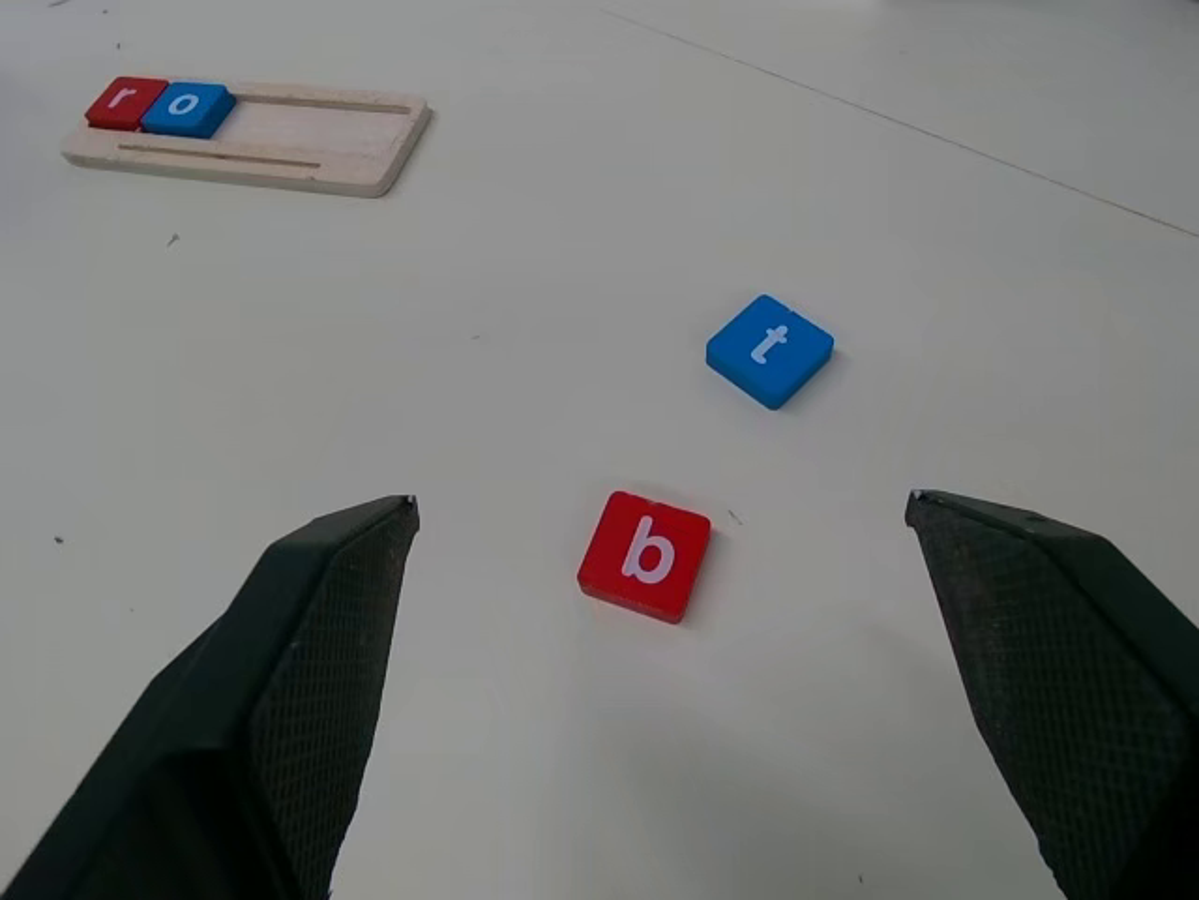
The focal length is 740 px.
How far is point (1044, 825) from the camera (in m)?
0.073
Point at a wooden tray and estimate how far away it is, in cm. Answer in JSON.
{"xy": [296, 139], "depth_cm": 33.9}
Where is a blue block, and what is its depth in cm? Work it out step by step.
Position in the image: (769, 351)
Edges: (731, 323), (807, 378)
Span in pixels = sqrt((807 - 731)^2 + (378 - 323)^2) = 94 px
Real span ≈ 3.1 cm
Depth = focal length * real span / span in pixels = 740 * 3.1 / 94 = 24.4 cm
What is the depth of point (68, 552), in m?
0.243
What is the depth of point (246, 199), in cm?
32.4
